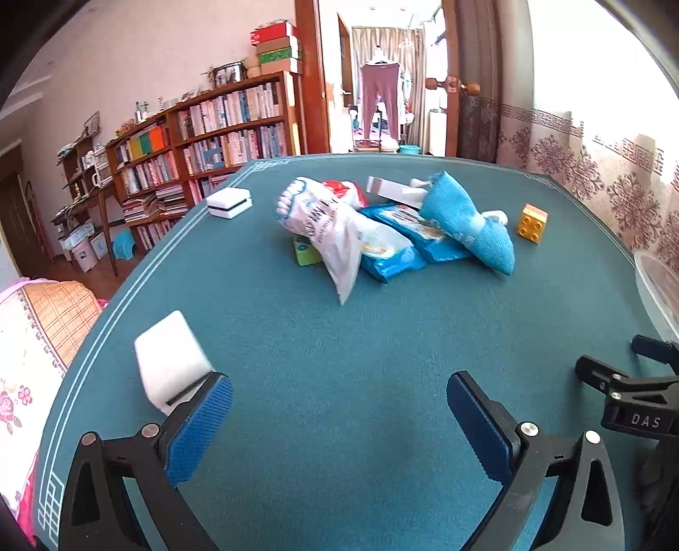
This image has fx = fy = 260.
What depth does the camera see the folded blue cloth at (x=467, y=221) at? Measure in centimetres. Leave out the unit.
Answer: 19.9
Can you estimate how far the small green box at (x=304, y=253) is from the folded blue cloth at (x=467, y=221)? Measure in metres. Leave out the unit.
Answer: 0.146
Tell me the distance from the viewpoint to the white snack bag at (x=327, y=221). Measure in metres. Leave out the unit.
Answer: 0.186
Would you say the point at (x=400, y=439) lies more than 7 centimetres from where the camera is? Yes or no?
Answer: Yes
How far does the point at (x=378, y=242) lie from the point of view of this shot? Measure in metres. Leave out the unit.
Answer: 0.215
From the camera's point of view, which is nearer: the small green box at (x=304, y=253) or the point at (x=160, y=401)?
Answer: point at (x=160, y=401)
